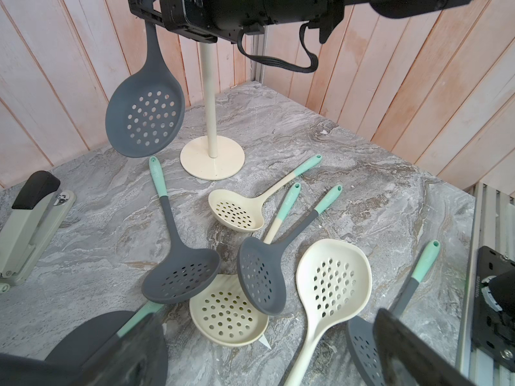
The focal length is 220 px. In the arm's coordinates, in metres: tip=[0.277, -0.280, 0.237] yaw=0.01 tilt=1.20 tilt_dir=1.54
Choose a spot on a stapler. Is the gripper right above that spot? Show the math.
Stapler: pixel (40, 220)
Going straight down, the gripper lands at: (248, 373)
Error right in the picture ≈ -0.316 m
Error up in the picture ≈ 0.164 m
Picture right, in the arm's axes = (cos(yaw), sin(yaw)) = (cos(0.01), sin(0.01)) = (1.000, 0.010)
Picture up, in the arm's axes = (-sin(yaw), cos(yaw)) = (-0.010, 1.000)
Move = error right × picture right + error up × picture up = -0.316 × (1.000, 0.010) + 0.164 × (-0.010, 1.000) = (-0.318, 0.161) m
New position = tip + move = (0.277, -0.280) + (-0.318, 0.161) = (-0.041, -0.119) m
Length of the move = √((-0.318)² + 0.161²) = 0.356 m
Lined up (within 0.02 m)? 0.356 ≥ 0.02, so no
